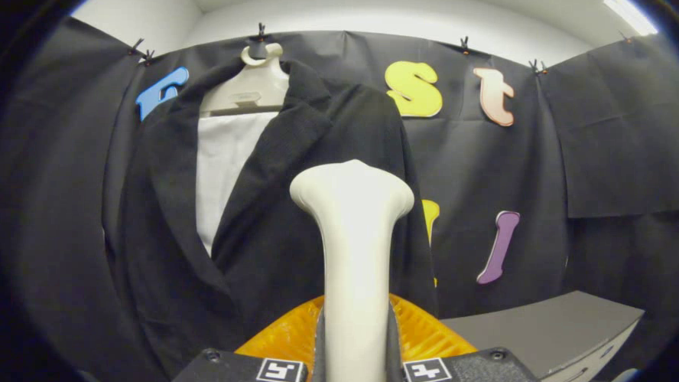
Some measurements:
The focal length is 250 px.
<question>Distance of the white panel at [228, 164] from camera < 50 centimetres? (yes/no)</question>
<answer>yes</answer>
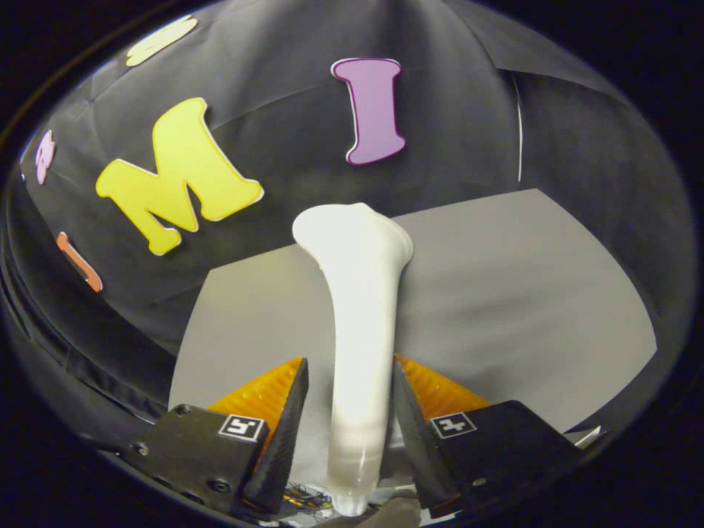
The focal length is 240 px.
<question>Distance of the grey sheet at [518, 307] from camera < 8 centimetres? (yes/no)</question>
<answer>no</answer>
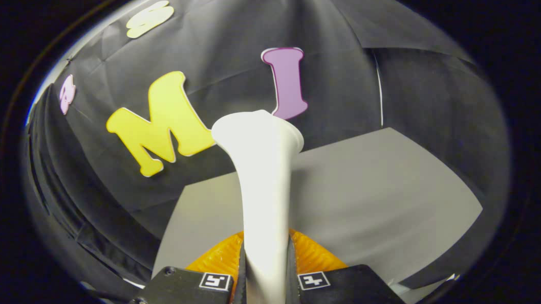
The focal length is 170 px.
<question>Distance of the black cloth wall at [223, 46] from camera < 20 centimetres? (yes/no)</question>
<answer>no</answer>
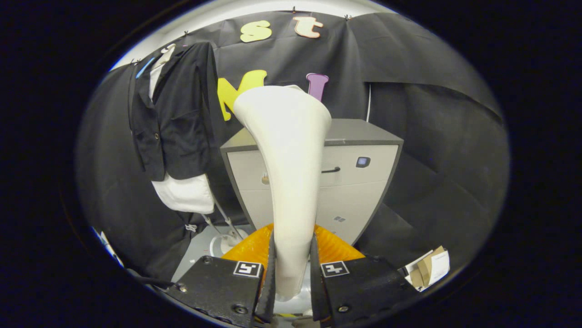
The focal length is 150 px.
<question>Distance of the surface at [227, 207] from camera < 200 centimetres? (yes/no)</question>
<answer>yes</answer>
